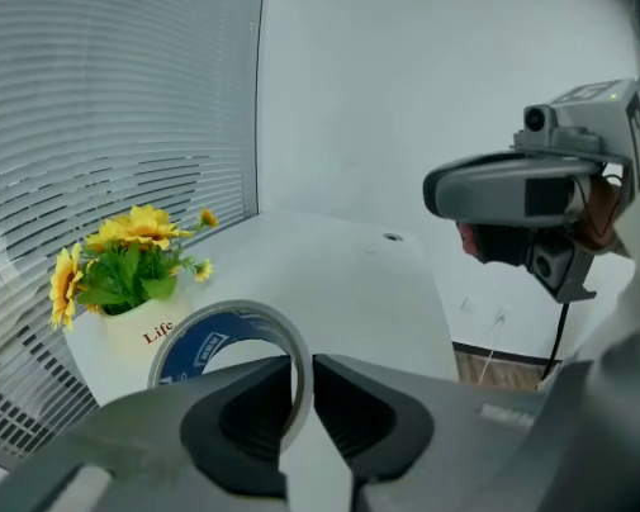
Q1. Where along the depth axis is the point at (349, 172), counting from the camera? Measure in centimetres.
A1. around 65.1 centimeters

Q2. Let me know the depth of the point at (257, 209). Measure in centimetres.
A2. around 77.5 centimeters

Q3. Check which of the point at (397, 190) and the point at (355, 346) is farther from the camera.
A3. the point at (397, 190)

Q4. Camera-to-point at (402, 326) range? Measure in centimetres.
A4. around 30.5 centimeters

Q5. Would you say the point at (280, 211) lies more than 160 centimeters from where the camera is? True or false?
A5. false

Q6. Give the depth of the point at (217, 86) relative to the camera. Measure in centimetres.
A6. around 37.0 centimeters

